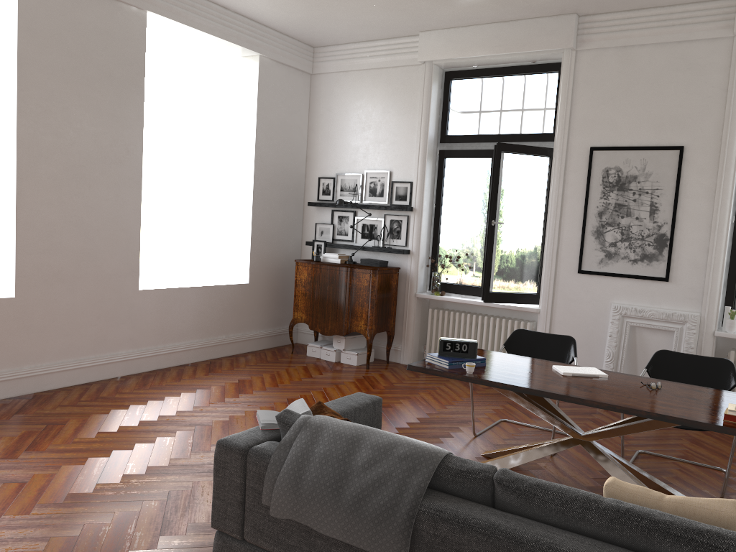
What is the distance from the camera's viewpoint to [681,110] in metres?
6.18

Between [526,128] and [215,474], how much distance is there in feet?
18.6

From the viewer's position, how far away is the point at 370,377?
7151mm

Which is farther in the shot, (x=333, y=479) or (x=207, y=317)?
(x=207, y=317)

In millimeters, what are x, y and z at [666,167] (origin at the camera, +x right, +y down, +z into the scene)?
(2935, -1200, 6263)

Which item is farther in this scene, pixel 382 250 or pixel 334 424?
pixel 382 250

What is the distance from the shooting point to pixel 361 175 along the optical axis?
8.15m

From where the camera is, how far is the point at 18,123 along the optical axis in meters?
5.38

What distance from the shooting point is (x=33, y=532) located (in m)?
3.31

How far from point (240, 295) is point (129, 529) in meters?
4.63

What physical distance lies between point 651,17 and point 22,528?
6687mm

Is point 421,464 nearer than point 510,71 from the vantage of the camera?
Yes

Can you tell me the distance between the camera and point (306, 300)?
7962 mm

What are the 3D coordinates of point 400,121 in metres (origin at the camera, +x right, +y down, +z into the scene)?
(0.40, -2.07, 7.85)

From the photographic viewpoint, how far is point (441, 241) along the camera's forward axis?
7.94 m

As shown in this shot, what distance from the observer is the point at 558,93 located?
705 cm

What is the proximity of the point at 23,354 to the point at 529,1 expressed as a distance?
580 cm

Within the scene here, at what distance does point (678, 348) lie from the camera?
6227mm

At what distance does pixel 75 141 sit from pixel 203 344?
2.66m

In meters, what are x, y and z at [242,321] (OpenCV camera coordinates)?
(-1.56, 0.40, 7.95)

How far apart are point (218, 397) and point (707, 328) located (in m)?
4.71

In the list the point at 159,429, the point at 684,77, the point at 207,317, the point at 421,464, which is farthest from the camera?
the point at 207,317

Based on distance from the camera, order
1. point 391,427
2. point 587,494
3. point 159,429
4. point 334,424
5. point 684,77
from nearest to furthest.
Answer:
point 587,494
point 334,424
point 159,429
point 391,427
point 684,77
